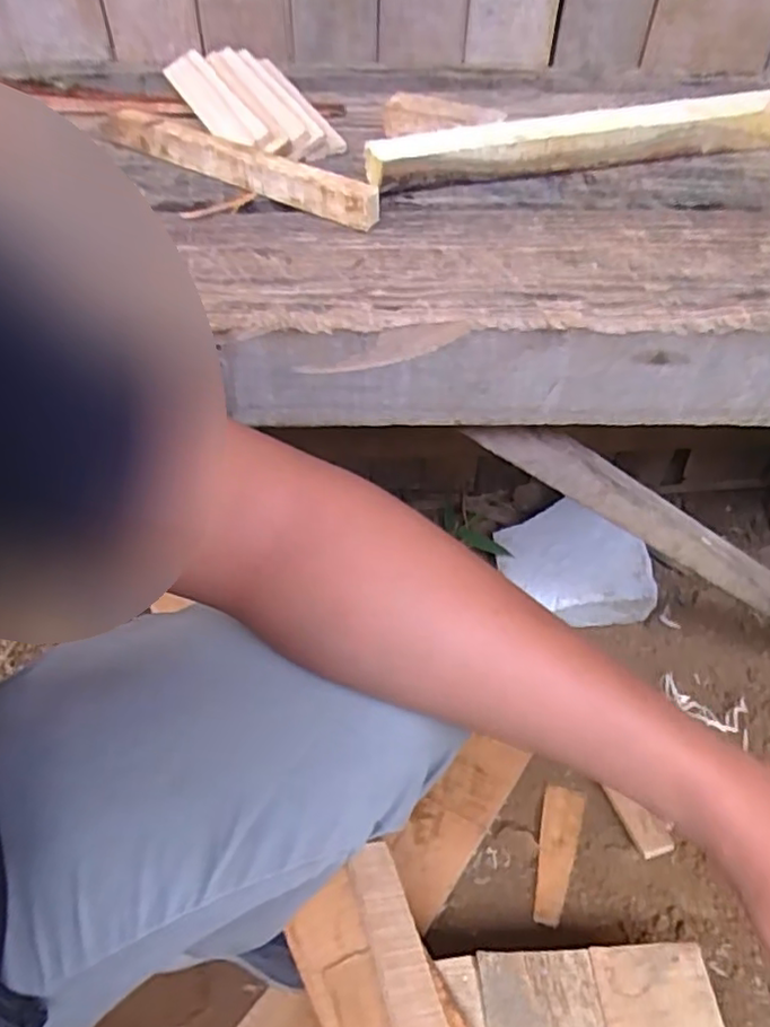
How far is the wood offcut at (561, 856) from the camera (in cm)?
74.5
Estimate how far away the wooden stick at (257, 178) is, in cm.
44.9
